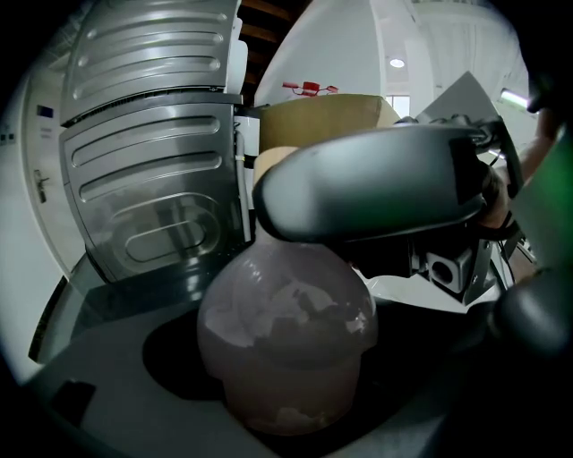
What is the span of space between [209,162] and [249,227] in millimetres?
251

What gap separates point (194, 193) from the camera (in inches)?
12.46

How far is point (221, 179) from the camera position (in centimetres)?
34.6

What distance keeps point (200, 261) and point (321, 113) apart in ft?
1.918

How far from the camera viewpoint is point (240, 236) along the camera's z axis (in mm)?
468

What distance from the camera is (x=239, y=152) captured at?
0.360 m

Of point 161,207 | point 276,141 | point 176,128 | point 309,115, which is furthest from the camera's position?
point 276,141

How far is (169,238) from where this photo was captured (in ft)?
1.036

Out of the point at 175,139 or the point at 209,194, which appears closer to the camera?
the point at 175,139

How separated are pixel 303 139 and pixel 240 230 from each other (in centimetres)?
36.6

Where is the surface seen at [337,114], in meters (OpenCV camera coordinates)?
(0.127, -0.295, 0.268)

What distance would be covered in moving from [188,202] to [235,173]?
0.516 feet

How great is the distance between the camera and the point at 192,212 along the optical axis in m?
0.332

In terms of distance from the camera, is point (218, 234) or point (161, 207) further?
point (218, 234)

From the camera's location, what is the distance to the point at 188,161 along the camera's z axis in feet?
0.899

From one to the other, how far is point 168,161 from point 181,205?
0.117m

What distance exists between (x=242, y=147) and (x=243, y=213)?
213 mm

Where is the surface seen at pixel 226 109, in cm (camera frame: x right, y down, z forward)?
(-15.5, -31.4, 26.5)

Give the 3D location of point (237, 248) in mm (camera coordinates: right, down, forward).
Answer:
(-181, 66, 481)

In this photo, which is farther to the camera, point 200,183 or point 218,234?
point 218,234

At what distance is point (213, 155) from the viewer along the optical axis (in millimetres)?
305

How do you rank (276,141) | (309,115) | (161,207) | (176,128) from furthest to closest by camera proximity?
(276,141) → (309,115) → (161,207) → (176,128)

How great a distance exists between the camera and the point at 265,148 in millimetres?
557
